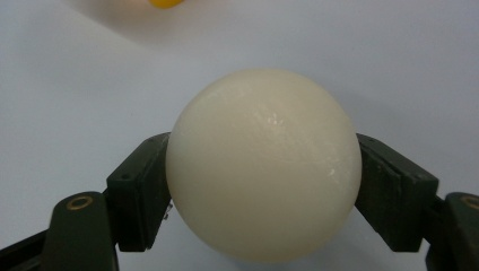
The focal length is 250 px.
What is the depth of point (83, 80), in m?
0.178
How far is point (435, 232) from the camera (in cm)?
6.2
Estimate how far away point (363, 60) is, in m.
0.142
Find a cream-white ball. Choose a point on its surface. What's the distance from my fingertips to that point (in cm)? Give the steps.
Where the fingertips would meet: at (258, 149), depth: about 11.2 cm
Cream-white ball: at (263, 154), depth: about 6.4 cm
Ahead = object depth - fingertip depth = 6.4 - 11.2 = -4.8 cm
Right of the fingertips: about -0.2 cm
Down from the fingertips: about -0.2 cm
Distance = sqrt(ahead^2 + right^2 + down^2) = sqrt((-4.8)^2 + (-0.2)^2 + (-0.2)^2) = 4.8 cm
